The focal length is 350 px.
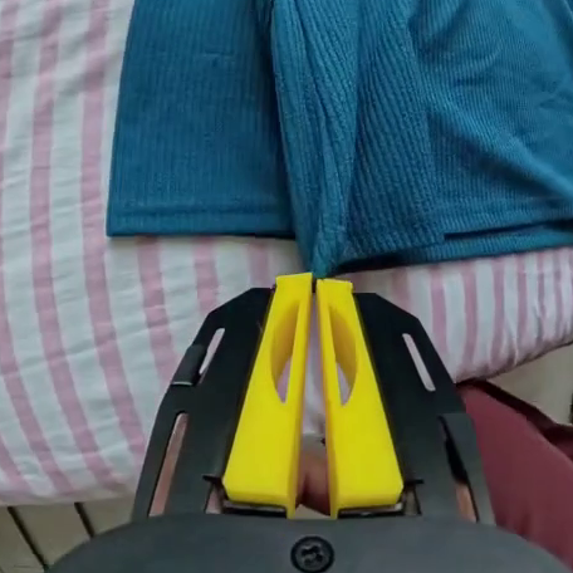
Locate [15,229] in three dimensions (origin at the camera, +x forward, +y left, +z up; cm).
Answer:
(23.3, 21.6, 4.5)

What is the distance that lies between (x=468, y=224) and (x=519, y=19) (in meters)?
0.334

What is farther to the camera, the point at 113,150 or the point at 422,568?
the point at 113,150

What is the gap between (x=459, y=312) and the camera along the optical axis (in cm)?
35.4

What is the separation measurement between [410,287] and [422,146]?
5.34 inches

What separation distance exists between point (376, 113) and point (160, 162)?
0.193 metres

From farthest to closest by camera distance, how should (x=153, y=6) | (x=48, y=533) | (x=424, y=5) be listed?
(x=48, y=533) > (x=424, y=5) > (x=153, y=6)

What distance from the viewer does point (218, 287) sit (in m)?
0.283

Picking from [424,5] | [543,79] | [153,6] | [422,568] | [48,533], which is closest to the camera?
[422,568]

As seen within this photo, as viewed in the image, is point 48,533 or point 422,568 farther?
point 48,533

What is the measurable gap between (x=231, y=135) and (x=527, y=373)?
1893 millimetres

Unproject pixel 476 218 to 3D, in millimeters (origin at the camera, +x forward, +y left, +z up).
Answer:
(345, -205, 74)

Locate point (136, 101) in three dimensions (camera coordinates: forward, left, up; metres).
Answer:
(0.250, 0.122, 0.149)

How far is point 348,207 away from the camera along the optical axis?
0.988 feet

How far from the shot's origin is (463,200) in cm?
34.0

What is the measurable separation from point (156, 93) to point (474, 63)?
347 mm

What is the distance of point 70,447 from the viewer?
0.840ft

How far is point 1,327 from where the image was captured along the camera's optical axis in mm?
231

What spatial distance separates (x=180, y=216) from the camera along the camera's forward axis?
26.6 centimetres

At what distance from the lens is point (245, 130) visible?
0.911 feet

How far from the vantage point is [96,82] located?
0.242m

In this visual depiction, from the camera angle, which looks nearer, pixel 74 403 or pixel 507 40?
pixel 74 403

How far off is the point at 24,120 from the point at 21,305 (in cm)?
15.2
